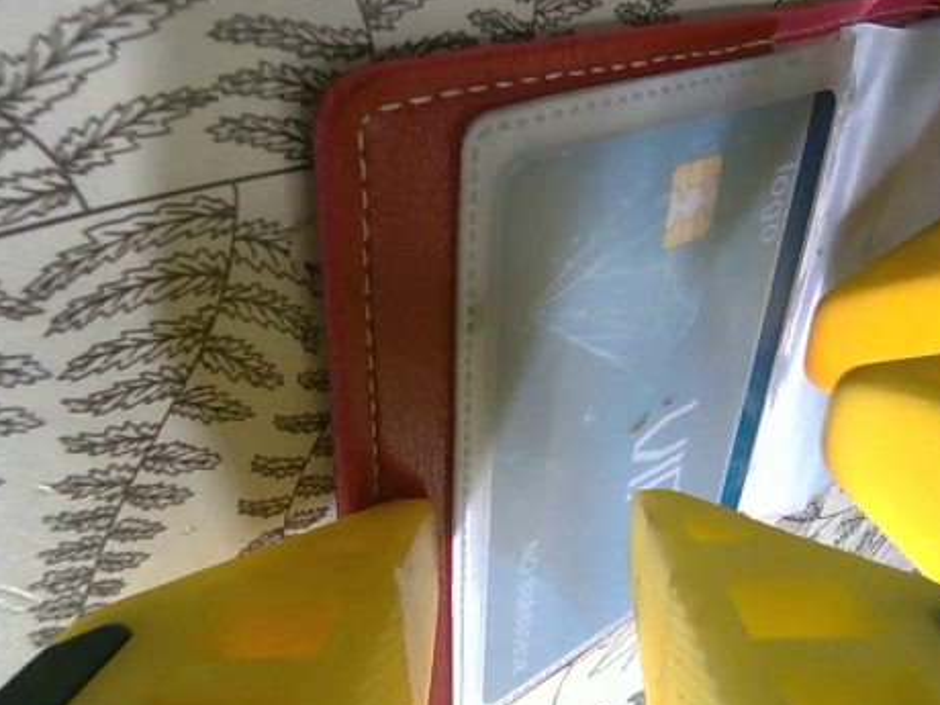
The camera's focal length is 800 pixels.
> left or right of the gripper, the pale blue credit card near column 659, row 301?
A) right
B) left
A
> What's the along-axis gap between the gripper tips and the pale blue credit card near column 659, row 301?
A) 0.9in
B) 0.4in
A
